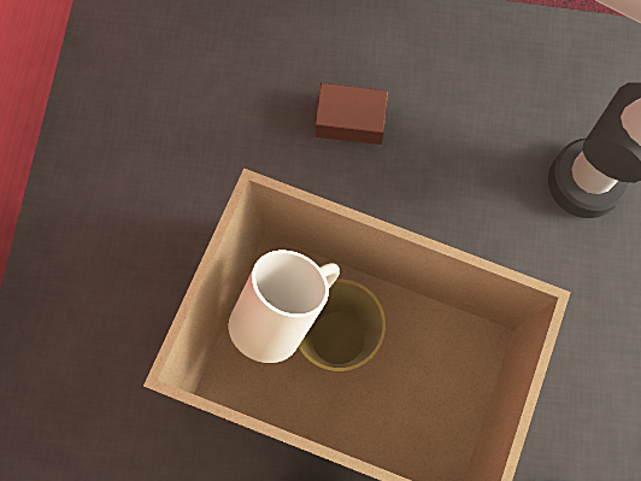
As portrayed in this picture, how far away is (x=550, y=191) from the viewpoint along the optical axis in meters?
0.842

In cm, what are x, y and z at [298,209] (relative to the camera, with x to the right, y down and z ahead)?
(-2.0, -2.8, 69.6)

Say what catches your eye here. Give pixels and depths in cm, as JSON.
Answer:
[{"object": "cup", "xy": [345, 328], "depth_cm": 79.9}, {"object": "mug", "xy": [287, 293], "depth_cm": 70.5}]

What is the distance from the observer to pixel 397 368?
2.596ft

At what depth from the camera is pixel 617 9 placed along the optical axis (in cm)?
64.9

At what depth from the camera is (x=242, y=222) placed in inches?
27.95

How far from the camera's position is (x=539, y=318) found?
688mm

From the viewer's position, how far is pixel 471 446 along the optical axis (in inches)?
30.27

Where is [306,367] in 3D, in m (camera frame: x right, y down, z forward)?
(-0.014, 0.130, 0.793)

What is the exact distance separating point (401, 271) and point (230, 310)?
186mm

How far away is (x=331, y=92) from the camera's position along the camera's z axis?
0.843m

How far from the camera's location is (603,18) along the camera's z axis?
2.973 feet

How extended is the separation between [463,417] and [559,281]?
18.2cm
